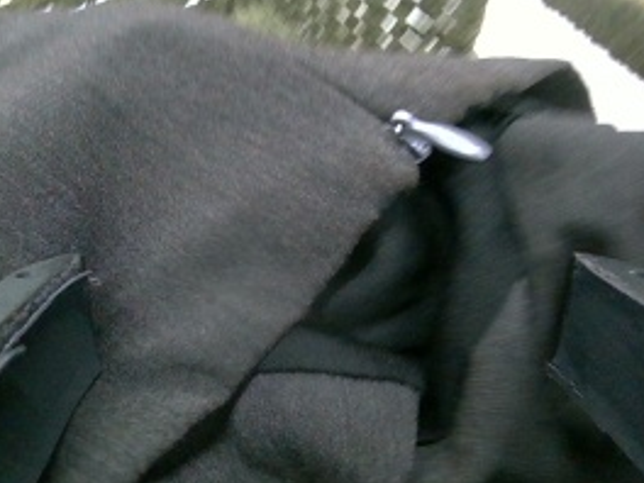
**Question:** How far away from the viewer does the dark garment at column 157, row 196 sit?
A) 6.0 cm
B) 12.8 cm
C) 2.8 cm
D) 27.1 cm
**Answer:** B) 12.8 cm

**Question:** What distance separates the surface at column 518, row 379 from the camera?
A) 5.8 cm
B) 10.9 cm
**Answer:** B) 10.9 cm

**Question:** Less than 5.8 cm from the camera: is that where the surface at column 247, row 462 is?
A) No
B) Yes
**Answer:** A) No

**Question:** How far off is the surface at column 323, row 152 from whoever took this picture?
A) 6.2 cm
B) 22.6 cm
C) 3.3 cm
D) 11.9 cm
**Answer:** D) 11.9 cm

